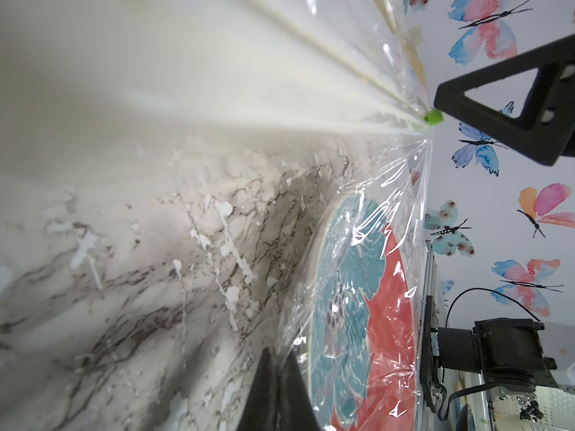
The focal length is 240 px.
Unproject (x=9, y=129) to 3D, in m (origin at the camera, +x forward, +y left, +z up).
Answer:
(0.062, 0.075, 0.022)

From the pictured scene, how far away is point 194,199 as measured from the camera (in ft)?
0.348

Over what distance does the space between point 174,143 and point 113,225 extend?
0.040 meters

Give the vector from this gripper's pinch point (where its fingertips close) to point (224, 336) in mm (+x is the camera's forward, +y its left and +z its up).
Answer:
(14, 24, 0)

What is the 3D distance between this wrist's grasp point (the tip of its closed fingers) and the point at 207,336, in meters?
0.030

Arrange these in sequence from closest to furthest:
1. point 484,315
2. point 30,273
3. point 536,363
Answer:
point 30,273 → point 536,363 → point 484,315

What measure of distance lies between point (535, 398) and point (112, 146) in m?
0.534

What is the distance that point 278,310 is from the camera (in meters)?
0.141

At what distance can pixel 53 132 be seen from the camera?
69 millimetres

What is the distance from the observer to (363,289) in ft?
0.679

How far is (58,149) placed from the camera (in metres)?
0.069

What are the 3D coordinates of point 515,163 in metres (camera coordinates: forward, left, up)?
(0.562, -0.497, 0.105)

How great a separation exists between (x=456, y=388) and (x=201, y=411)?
1.678ft

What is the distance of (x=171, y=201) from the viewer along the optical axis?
0.097 metres

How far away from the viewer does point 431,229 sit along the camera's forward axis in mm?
692

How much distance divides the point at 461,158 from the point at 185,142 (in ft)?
2.247

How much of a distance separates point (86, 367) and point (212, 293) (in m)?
0.048

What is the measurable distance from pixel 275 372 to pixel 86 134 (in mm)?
96

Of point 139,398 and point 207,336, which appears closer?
point 139,398

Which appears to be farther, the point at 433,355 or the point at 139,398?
the point at 433,355

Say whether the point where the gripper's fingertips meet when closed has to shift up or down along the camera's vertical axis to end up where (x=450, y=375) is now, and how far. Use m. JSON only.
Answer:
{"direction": "down", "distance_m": 0.204}

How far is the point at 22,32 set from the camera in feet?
0.218

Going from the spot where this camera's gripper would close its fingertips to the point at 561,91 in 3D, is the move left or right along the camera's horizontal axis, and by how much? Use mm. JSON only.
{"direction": "right", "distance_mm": 145}

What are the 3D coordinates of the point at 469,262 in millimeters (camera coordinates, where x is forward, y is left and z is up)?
(675, -483, -117)

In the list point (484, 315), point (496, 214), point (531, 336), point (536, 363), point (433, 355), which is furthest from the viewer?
point (484, 315)

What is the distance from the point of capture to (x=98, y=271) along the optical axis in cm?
7.3

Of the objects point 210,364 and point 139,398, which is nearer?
point 139,398
